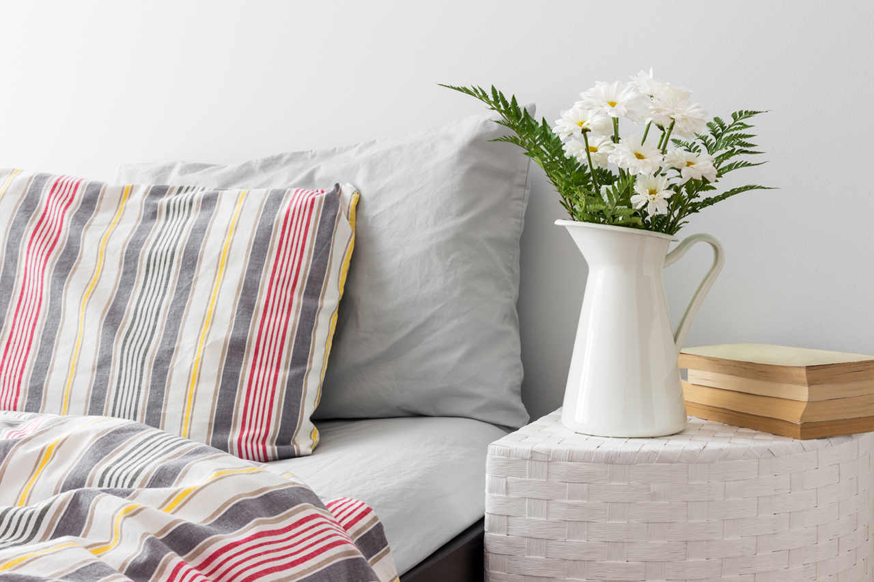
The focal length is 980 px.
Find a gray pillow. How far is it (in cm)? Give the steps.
Position in the image: (414, 268)
Edges: (340, 149), (511, 426)
Size in the image = sqrt((511 - 340)**2 + (426 - 149)**2) = 326 px
Real size ~ 44.1 cm
Distance = focal length * real size / size in the image = 980 * 44.1 / 326 = 132.6 cm
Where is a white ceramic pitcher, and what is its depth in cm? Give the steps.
Position in the image: (628, 333)
Edges: (621, 435), (637, 229)
Size in the image = sqrt((637 - 621)**2 + (435 - 229)**2) = 207 px
Real size ~ 22.9 cm
Distance = focal length * real size / size in the image = 980 * 22.9 / 207 = 108.4 cm
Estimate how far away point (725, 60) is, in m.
1.324
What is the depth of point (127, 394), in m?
1.229
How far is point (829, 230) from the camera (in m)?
1.280
